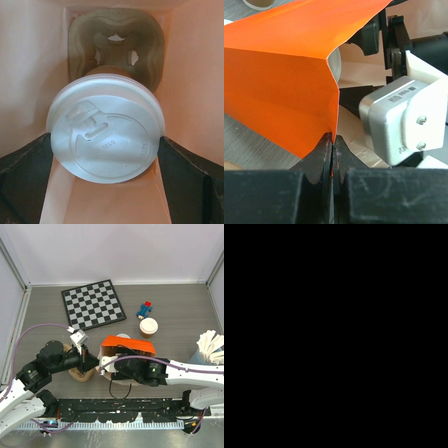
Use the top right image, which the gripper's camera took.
Q1. Do we move right or left to line up with the stiff paper bag seen at x=268, y=79?
(a) left
(b) right
A1. (a)

Q2. How far does the hand need to go straight ahead to be even with the stiff paper bag seen at x=268, y=79?
(a) 11 centimeters
(b) 4 centimeters
(c) 6 centimeters
A2. (b)

